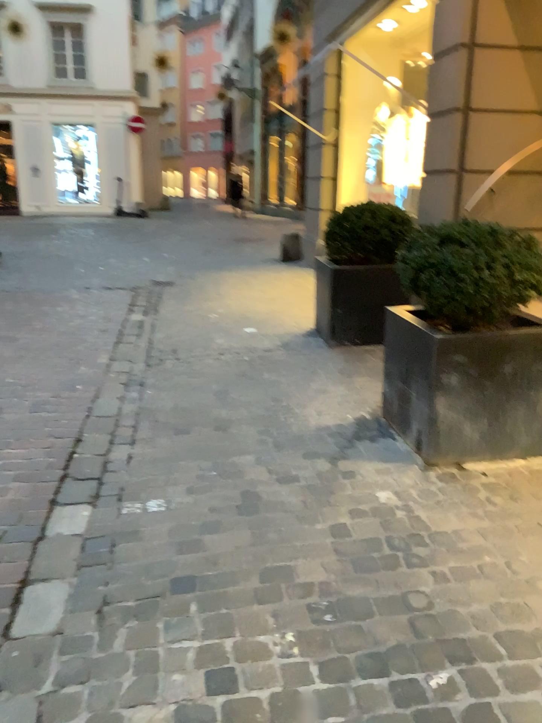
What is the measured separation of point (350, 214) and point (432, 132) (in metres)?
0.83

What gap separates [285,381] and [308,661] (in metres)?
2.25

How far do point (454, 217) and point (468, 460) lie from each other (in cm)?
220

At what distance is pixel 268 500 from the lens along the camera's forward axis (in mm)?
2408

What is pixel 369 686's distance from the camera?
1.52 m

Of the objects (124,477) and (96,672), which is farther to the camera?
(124,477)

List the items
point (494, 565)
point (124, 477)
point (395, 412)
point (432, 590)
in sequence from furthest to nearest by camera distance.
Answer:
1. point (395, 412)
2. point (124, 477)
3. point (494, 565)
4. point (432, 590)

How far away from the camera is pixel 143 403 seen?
11.2 ft

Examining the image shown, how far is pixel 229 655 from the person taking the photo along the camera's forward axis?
1.61 meters

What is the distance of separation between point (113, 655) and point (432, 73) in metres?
4.22

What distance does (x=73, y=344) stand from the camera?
4.50m

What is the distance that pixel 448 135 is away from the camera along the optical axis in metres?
4.23

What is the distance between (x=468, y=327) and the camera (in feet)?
8.87

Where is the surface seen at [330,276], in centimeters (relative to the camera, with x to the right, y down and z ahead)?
(44, -56, 436)

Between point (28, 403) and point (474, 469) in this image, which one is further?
point (28, 403)

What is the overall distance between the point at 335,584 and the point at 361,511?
0.46m

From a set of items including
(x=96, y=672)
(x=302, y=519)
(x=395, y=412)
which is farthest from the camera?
(x=395, y=412)

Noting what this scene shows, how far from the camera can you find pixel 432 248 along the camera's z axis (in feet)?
8.64

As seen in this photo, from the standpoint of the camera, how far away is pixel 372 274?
431cm

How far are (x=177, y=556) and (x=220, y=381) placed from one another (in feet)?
5.89

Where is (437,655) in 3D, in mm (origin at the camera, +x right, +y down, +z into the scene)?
(451, 811, 1608)

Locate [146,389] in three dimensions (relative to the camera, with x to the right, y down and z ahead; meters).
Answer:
(-0.75, 0.22, 3.63)

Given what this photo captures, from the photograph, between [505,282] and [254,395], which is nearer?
[505,282]
